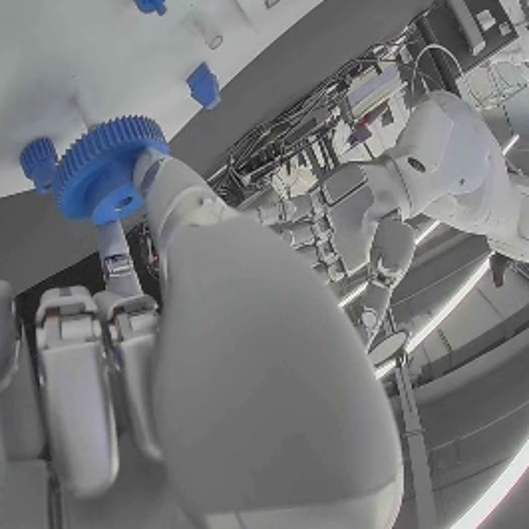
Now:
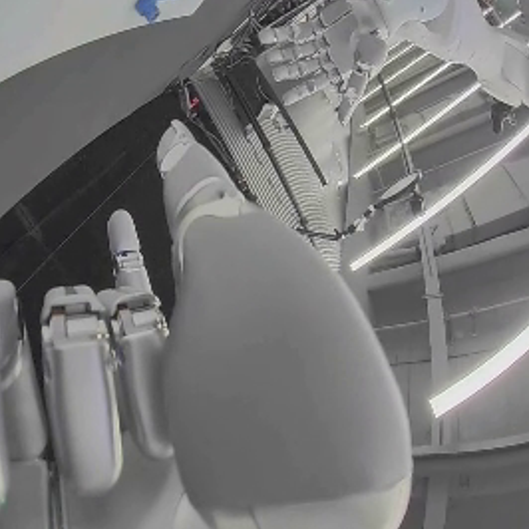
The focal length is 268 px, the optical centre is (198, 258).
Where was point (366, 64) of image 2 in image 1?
[390, 268]
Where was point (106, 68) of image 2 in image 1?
[8, 237]
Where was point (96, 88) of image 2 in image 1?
[2, 256]
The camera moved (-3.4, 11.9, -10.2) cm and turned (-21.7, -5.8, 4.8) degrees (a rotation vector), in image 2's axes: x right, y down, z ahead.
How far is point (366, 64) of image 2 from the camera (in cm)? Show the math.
Match in image 1: (390, 268)
Lens distortion: too large to triangulate
Depth ~ 27.4 cm
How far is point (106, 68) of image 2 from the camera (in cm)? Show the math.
Match in image 1: (8, 237)
Lens distortion: too large to triangulate
Depth ~ 30.8 cm
